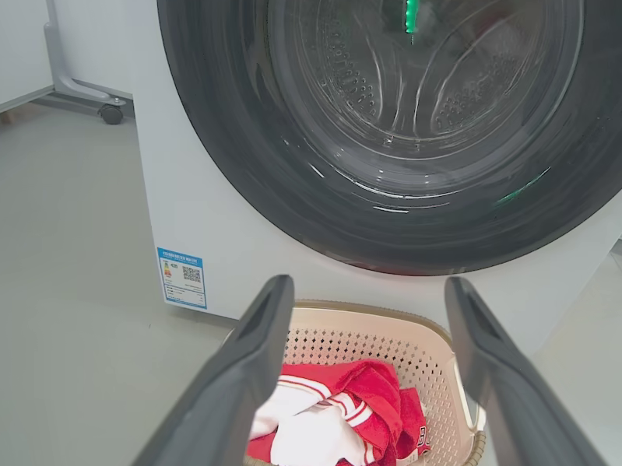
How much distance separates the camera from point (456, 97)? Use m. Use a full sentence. From where the picture was taken, point (456, 97) is about 0.386 meters away.
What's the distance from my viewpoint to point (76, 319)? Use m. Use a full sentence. The camera sees point (76, 319) at a depth of 0.528 meters.
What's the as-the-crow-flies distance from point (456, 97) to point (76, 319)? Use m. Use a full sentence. Going straight from point (456, 97) to point (76, 319) covers 0.537 meters.
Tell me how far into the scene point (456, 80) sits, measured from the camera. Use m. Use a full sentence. Relative to the camera, point (456, 80) sits at a depth of 0.378 meters.
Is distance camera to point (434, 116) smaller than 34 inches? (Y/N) Y
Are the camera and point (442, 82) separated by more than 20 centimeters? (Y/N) Y
